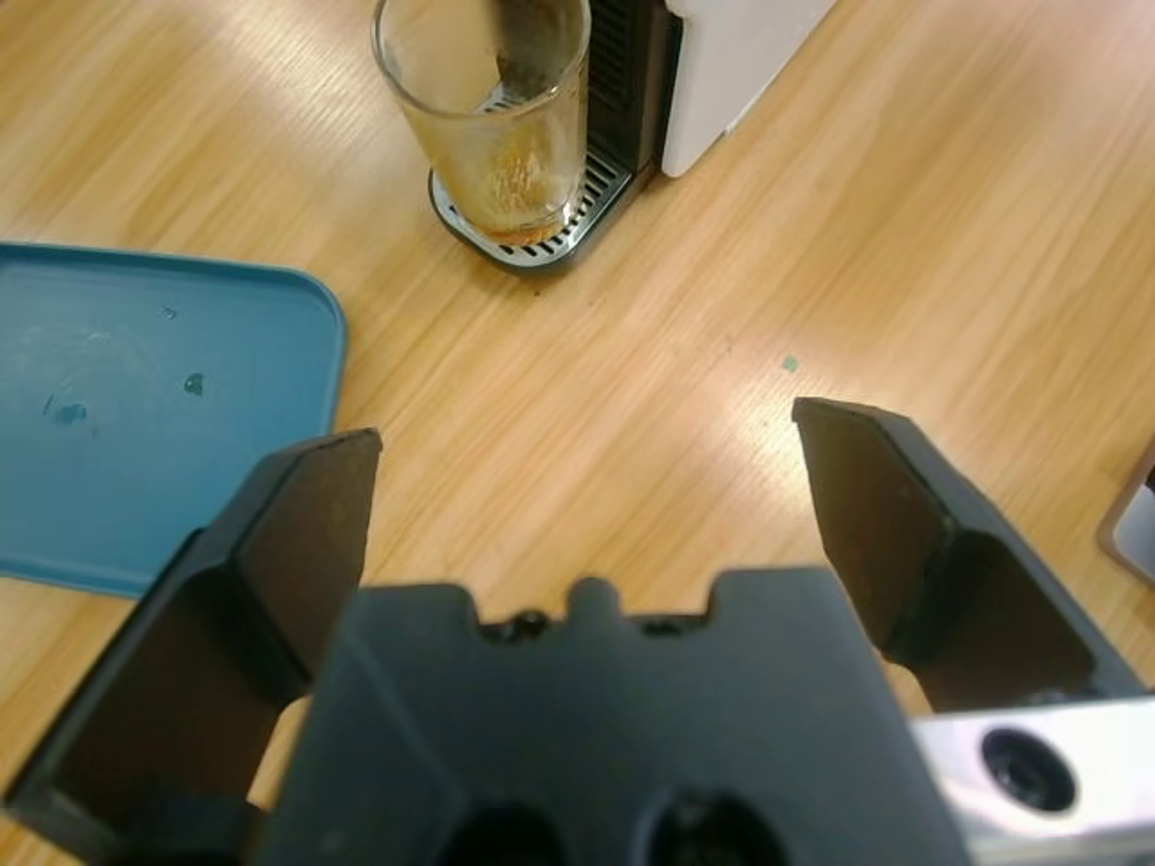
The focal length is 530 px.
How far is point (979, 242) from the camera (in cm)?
27.7
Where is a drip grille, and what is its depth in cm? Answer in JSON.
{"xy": [598, 186], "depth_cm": 25.7}
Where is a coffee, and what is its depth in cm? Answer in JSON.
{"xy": [515, 181], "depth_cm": 20.4}
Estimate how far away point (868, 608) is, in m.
0.09
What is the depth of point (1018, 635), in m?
0.07
